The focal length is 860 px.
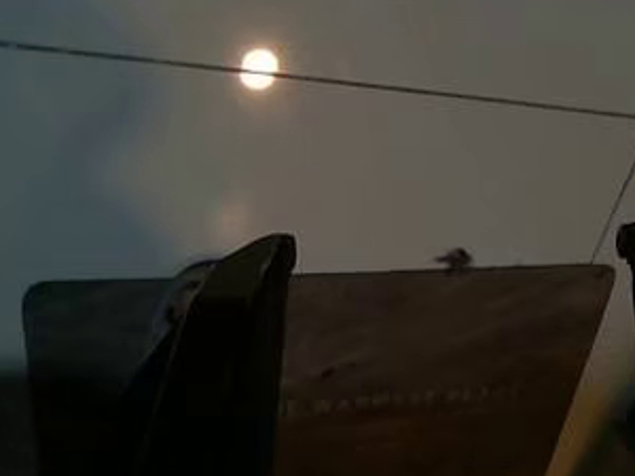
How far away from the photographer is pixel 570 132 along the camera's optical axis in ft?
2.395

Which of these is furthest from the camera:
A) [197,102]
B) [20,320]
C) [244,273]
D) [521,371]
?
[521,371]

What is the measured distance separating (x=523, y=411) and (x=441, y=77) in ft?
1.429

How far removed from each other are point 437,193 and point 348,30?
181 mm

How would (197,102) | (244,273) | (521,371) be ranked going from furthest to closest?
(521,371) > (197,102) > (244,273)

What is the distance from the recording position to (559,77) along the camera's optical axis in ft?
2.276

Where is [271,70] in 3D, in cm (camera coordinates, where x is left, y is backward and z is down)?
(3.5, -64.9, -12.9)

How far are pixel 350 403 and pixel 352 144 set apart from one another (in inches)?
12.17

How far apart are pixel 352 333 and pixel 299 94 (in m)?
0.267

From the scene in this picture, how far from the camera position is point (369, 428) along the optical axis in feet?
3.020

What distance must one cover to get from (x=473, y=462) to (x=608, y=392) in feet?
0.562

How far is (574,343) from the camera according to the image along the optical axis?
89.2 cm

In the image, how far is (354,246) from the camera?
0.768 meters

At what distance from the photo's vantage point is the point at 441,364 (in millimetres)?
880

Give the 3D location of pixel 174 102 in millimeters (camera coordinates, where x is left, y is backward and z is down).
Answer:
(109, -655, -105)

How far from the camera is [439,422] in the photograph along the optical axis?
93.4 centimetres

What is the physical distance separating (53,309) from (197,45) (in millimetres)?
277

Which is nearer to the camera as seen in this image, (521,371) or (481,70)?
(481,70)

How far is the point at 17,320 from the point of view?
0.762 meters

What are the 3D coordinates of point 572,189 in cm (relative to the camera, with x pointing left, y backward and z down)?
(-23.5, -76.9, -4.5)

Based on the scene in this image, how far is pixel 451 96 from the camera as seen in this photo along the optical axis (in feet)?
2.260

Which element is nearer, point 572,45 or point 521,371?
point 572,45
